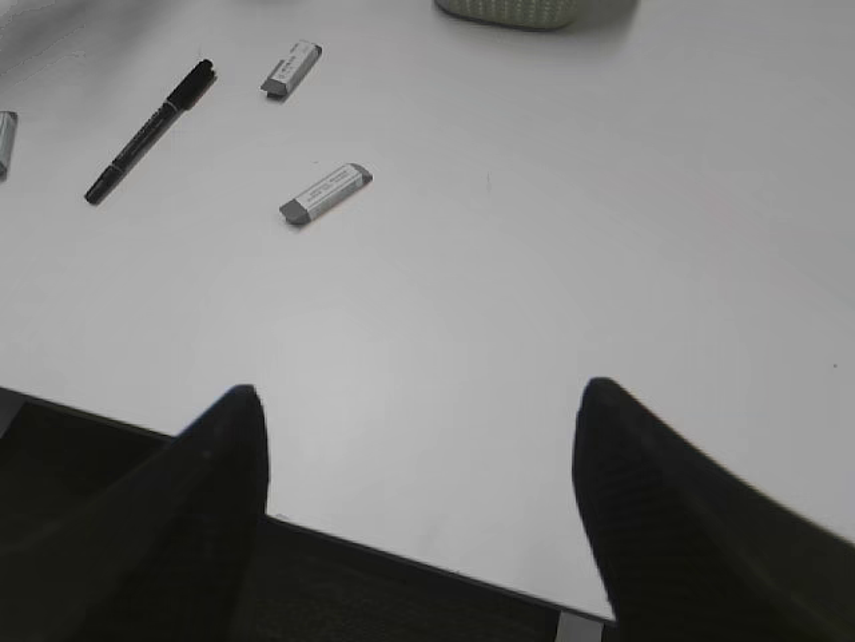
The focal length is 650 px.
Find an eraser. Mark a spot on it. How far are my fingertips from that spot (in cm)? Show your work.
Where the fingertips would meet: at (424, 434), depth ≈ 12.1 cm
Eraser: at (352, 177), depth ≈ 42.2 cm
Forward = object depth - fingertip depth = 42.2 - 12.1 = 30.1 cm
Right of the fingertips ≈ -4.9 cm
Down from the fingertips ≈ -10.2 cm
Distance = √(forward² + right² + down²) = √(30.1² + (-4.9)² + (-10.2)²) = 32.2 cm
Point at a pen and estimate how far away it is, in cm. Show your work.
Position in the image: (191, 87)
Edge pixels: (89, 203), (212, 65)
Apparent size = √((212 - 89)² + (203 - 65)²) = 185 px
Physical size ≈ 13.4 cm
Distance from the camera = focal length · physical size / apparent size = 650 · 13.4 / 185 = 47.1 cm
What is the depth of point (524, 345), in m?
0.367
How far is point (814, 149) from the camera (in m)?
0.440
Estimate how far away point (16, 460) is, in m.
1.140
